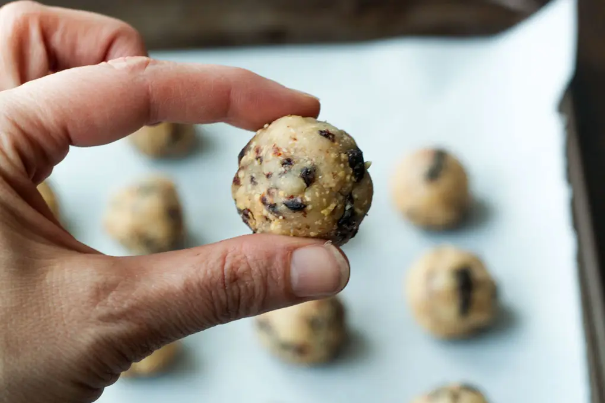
Q: If I'm looking through this camera, how far away is the raw dough ball at x=302, y=181 in inches? Number only.
A: 8.5
Q: teleop here, will the blurred dough ball at x=451, y=292 fit between the pads at 2 inches open?
A: yes
Q: Can you estimate how wide the raw dough ball at x=302, y=181 actually is in inches? Number only.
A: 1.3
